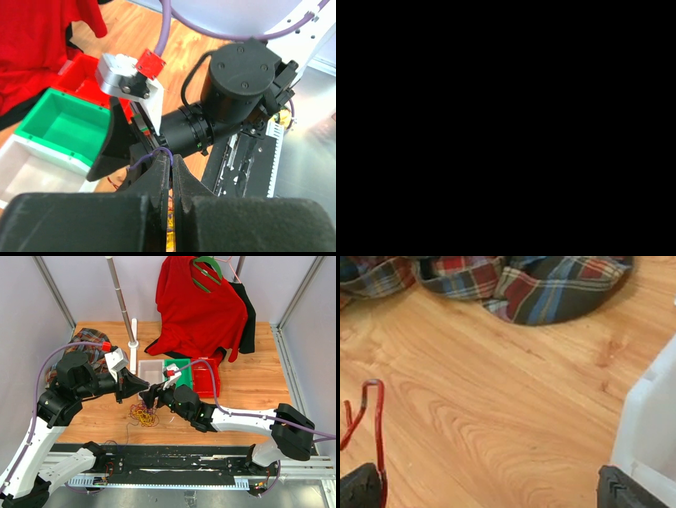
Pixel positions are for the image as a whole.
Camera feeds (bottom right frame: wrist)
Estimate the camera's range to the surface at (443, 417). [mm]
438 mm
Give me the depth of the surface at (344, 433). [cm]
47.3 cm
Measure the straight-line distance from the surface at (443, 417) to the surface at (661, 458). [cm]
18.2 cm
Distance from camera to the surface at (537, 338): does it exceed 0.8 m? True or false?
false
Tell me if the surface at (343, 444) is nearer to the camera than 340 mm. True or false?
false
